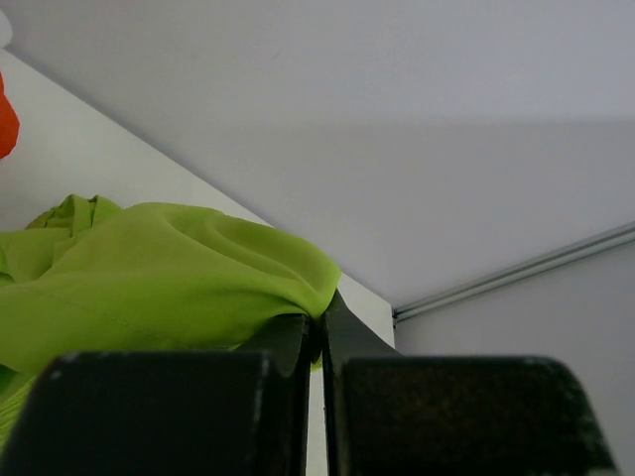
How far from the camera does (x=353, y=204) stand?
73.0cm

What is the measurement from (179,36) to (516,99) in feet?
1.524

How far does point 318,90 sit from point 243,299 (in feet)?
1.615

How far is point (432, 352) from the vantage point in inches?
36.94

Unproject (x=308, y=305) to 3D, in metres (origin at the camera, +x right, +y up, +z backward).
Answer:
(-0.003, -0.019, -0.110)

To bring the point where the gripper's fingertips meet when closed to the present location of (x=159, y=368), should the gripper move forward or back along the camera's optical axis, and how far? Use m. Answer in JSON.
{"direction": "back", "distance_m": 0.115}

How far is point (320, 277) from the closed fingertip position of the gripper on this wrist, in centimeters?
2.8

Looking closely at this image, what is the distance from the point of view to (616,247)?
0.758 m

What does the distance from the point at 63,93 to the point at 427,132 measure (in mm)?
533

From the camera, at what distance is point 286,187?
0.701 m

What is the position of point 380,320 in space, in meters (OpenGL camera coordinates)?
(0.153, -0.201, -0.941)

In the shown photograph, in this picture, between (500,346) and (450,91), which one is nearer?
(450,91)

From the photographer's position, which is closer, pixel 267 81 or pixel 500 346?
pixel 267 81

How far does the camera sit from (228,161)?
2.157 feet

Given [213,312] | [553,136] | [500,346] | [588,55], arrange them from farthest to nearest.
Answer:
1. [500,346]
2. [553,136]
3. [588,55]
4. [213,312]

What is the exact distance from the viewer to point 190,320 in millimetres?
111

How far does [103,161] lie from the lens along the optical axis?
1.810 ft

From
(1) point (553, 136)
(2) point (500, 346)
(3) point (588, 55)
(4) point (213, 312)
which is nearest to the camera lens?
(4) point (213, 312)

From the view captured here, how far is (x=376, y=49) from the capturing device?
1.622ft

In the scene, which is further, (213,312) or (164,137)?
(164,137)

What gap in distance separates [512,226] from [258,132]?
1.704 ft

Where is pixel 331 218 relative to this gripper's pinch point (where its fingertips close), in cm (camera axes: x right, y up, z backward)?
(3.0, 5.6, -61.5)

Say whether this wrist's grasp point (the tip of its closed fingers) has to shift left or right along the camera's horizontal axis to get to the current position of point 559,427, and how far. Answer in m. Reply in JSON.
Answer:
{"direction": "right", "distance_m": 0.021}

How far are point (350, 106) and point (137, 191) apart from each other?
13.35 inches

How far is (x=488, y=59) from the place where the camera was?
0.498m

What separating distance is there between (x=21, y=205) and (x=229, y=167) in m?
0.305

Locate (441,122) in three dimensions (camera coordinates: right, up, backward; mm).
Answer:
(185, 173, -576)
